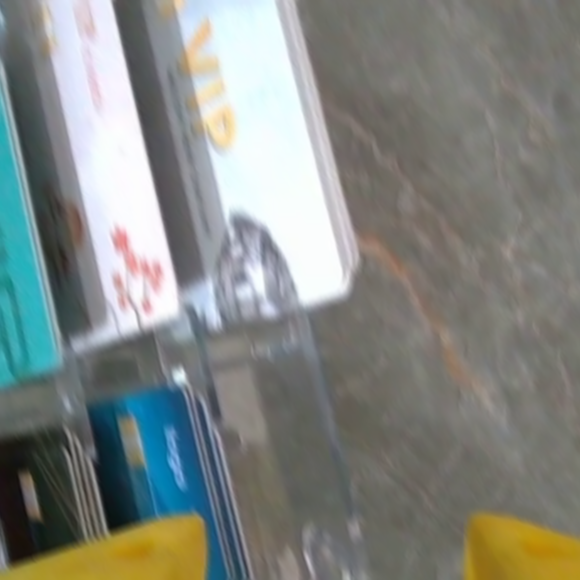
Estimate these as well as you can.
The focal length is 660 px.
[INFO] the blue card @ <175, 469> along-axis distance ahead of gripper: 3.7cm.
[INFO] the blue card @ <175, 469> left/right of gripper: Left.
